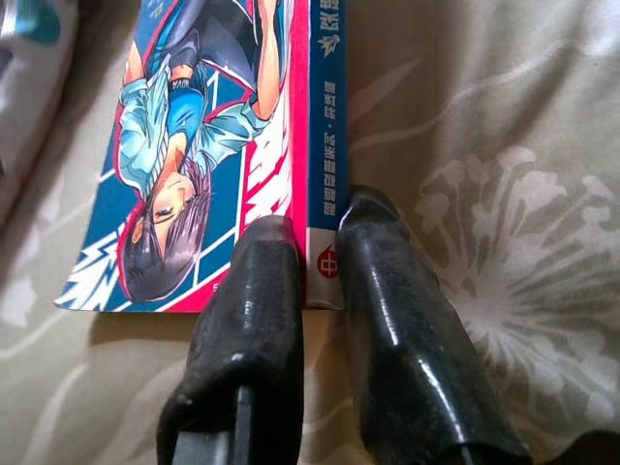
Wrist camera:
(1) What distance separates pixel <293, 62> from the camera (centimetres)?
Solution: 10.7 cm
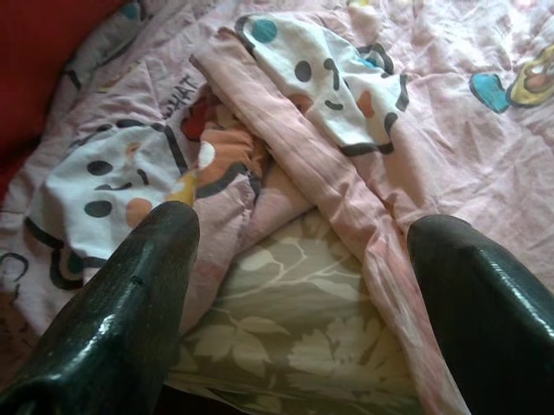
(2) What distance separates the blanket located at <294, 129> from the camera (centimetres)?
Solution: 31.2 cm
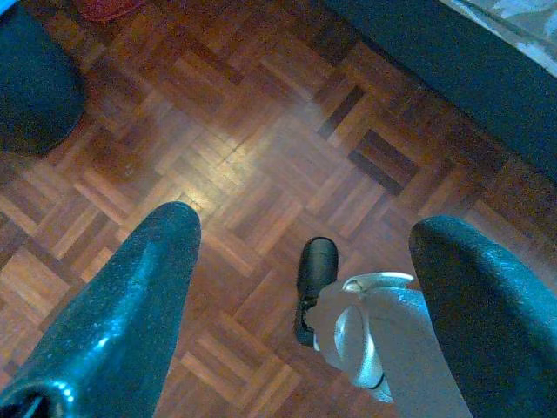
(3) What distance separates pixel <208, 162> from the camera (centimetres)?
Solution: 67.5 cm
